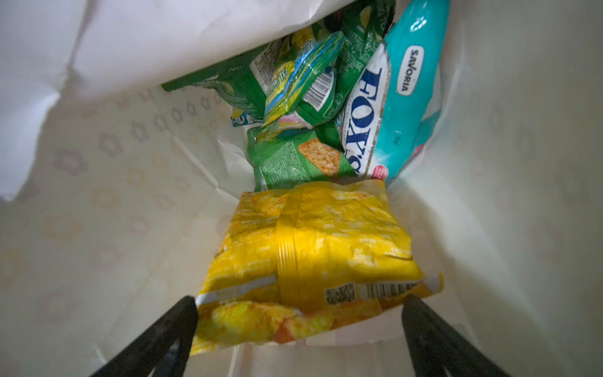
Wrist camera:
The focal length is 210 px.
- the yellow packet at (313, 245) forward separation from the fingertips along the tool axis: 30 millimetres
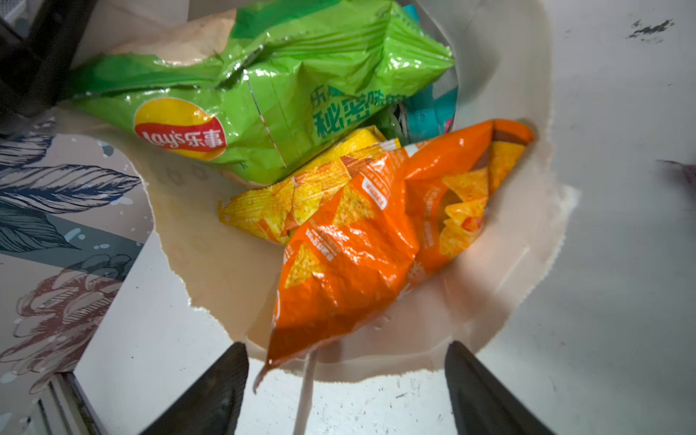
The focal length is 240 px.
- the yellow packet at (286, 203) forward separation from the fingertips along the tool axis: 63 millimetres
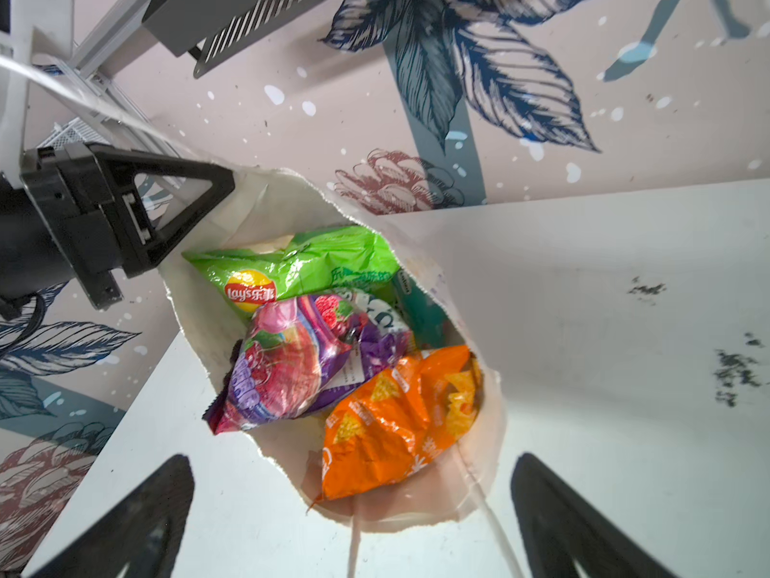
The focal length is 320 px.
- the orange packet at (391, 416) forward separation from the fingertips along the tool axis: 68 millimetres
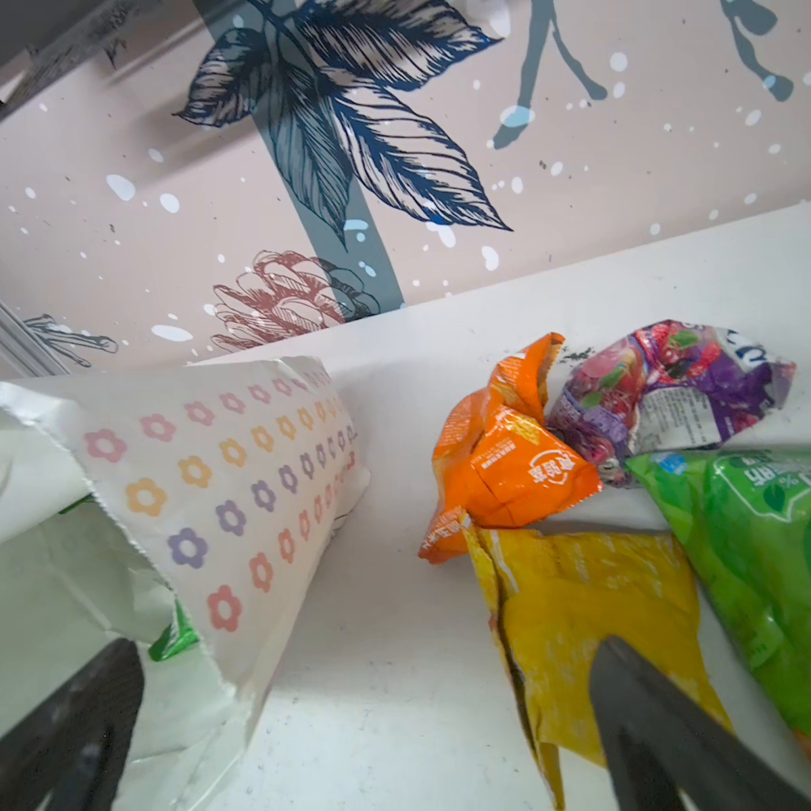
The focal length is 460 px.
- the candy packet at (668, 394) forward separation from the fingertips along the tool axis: 164 millimetres
